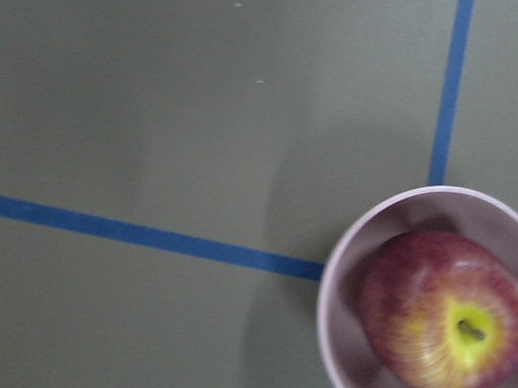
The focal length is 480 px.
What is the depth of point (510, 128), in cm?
29.7
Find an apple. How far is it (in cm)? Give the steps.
Location: (446, 310)
Edge pixels: (389, 367), (497, 258)
Size in the image = sqrt((497 - 389)^2 + (367 - 258)^2) = 153 px
Actual size: about 7.5 cm
Depth = focal length * actual size / size in the image = 480 * 7.5 / 153 = 23.5 cm
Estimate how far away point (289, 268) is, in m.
0.266
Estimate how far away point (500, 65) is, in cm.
29.8
